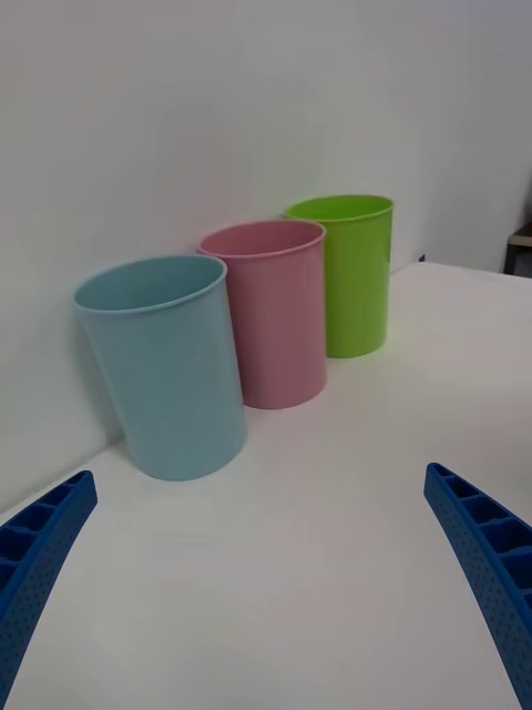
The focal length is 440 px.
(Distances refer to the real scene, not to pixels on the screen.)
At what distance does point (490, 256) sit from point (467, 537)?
1407mm

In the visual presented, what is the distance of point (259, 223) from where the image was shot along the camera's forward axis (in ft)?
2.063

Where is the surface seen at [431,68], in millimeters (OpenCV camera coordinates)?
(324, -559, 835)

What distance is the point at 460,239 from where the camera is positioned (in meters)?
1.155

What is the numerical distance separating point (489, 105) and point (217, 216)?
33.83 inches

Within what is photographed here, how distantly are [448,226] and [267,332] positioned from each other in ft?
2.525

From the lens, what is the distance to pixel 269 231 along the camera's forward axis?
626 mm

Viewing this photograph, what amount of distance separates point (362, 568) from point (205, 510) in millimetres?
174

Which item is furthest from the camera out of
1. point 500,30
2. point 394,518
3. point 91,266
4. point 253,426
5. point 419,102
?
point 500,30

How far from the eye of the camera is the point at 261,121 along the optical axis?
1.972 ft

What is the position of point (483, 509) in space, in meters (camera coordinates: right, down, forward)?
(0.065, 0.045, 0.129)

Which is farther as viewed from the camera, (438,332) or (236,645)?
(438,332)

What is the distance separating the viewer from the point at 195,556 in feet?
1.371

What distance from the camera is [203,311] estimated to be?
0.423m

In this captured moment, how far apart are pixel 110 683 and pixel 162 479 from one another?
0.702 feet

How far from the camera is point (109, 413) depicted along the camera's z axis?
56.6 centimetres

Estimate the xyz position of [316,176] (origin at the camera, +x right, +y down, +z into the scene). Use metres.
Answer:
(0.085, -0.295, 0.711)

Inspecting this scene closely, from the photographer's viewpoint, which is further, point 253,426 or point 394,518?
point 253,426

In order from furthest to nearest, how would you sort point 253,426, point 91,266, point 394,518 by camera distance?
1. point 253,426
2. point 91,266
3. point 394,518

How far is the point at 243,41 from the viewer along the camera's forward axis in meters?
0.547

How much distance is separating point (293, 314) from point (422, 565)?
0.301m

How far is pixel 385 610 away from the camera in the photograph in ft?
1.139

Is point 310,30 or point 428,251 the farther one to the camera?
point 428,251
